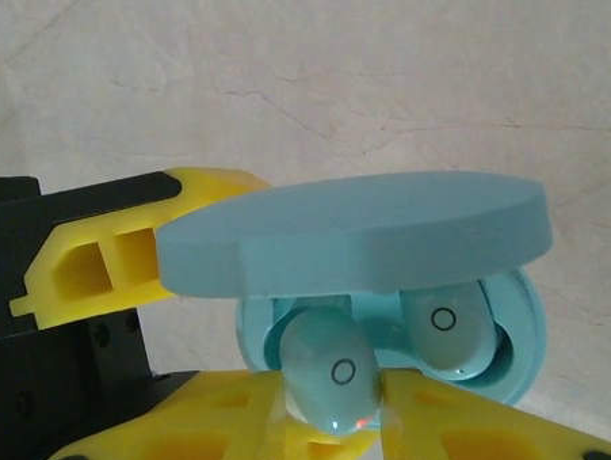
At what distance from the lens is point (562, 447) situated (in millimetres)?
65

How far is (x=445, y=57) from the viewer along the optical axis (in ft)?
0.959

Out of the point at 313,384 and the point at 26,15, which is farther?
the point at 26,15

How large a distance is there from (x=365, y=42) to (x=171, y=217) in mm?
243

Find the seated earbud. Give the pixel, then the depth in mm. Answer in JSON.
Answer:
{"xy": [445, 324], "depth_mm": 91}

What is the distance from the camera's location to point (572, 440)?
0.217 ft

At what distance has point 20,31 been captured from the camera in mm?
465

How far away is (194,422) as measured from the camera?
2.91 inches

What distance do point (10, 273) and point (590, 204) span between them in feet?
0.857

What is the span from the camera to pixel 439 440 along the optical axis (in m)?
0.068

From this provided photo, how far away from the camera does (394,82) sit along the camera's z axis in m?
0.308

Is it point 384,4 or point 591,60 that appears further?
point 384,4

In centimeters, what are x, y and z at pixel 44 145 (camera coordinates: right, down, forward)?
(-22.9, -7.4, 46.8)

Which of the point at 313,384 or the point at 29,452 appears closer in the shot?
the point at 313,384

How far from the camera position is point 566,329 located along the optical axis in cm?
28.1

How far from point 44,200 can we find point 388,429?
0.250ft

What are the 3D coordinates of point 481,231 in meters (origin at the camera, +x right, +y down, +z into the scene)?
(0.021, 0.000, 0.062)

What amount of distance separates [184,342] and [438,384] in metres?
0.355
